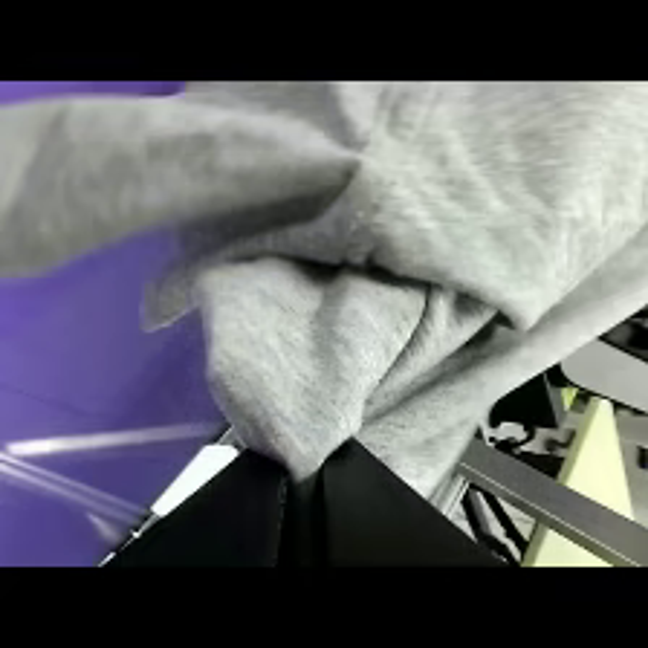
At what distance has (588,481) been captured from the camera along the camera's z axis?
755 mm

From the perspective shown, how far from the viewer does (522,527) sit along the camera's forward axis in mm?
749
